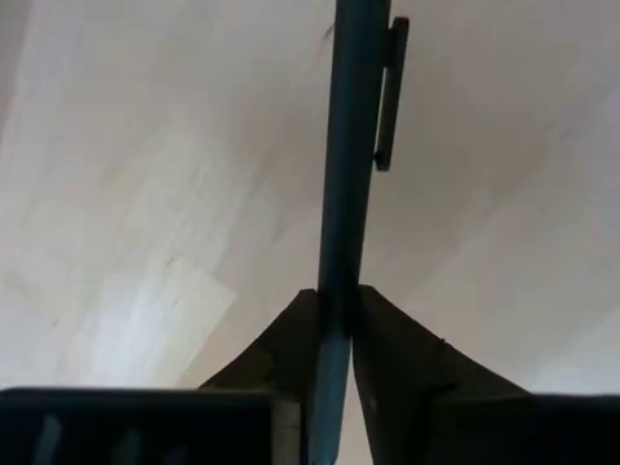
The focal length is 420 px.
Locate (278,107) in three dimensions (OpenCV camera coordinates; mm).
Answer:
(-9, -35, 118)

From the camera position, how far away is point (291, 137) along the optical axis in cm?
12.1

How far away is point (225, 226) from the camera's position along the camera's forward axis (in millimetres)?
137

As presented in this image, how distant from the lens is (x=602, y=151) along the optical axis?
11.1 centimetres

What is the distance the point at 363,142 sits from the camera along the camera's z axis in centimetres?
9.3

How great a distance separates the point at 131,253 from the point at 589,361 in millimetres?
160

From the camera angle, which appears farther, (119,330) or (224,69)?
(119,330)

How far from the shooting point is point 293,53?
112 millimetres

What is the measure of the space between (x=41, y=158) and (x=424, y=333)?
132 mm

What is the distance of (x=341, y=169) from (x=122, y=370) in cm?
13.9

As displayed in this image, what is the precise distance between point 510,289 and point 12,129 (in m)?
0.168

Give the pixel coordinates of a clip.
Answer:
(392, 89)

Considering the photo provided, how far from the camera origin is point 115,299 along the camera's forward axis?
15.7 centimetres

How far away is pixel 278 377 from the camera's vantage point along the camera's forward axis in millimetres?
62

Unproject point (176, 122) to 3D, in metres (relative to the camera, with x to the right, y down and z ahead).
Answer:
(-0.040, -0.033, 0.124)

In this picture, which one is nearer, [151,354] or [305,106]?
[305,106]

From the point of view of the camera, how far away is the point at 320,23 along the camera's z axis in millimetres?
108

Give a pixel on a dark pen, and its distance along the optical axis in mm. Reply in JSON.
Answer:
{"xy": [349, 142], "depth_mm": 92}

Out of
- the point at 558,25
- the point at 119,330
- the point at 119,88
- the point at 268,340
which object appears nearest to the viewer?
the point at 268,340
